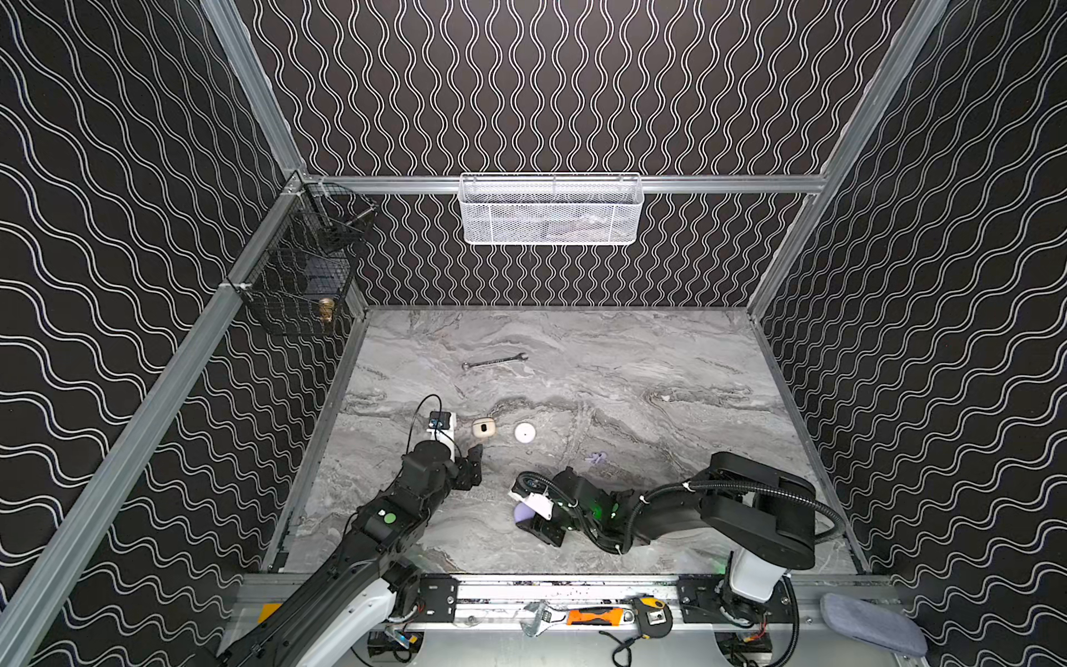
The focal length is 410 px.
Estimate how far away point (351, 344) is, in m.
1.21
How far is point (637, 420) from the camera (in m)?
1.00
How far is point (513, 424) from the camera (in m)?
0.99
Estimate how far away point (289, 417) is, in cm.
92.3
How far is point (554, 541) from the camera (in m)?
0.77
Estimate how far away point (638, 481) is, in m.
0.91
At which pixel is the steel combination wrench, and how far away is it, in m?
(519, 354), 1.118 m
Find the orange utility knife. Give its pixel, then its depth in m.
(616, 616), 0.735 m
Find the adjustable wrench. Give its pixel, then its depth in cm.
(532, 617), 73.8 cm
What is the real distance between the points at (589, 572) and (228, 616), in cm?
65.9
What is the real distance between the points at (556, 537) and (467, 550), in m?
0.19
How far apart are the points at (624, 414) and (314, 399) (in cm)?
76.9
